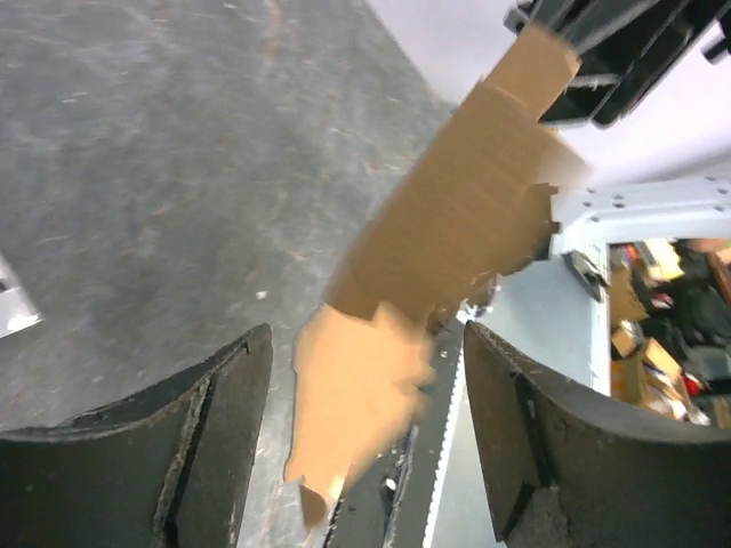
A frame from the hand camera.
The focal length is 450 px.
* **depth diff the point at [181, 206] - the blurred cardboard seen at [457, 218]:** 196mm
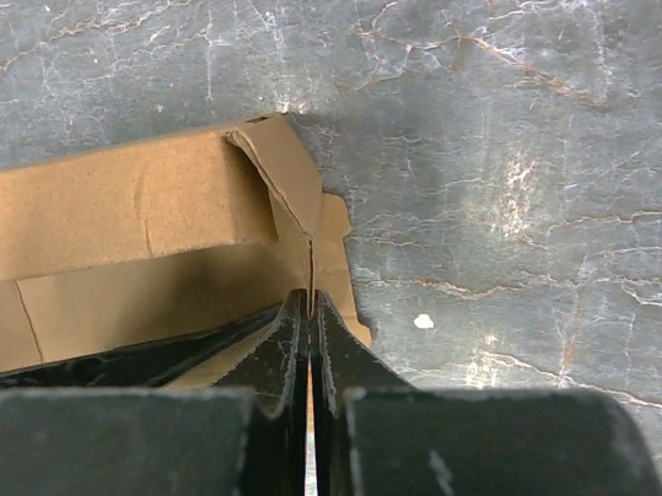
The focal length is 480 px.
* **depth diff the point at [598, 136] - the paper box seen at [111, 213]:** 55mm
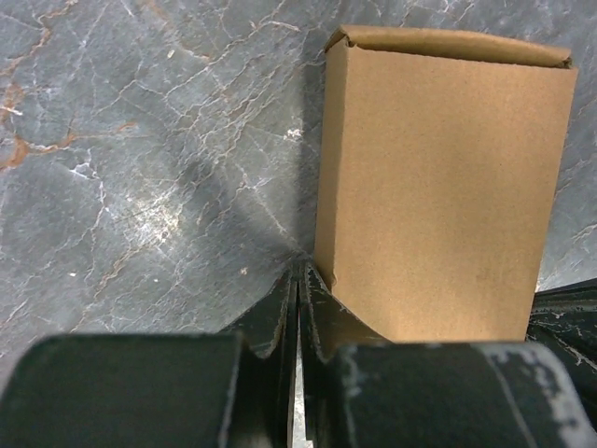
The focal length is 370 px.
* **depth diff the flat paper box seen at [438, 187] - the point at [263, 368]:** 78mm
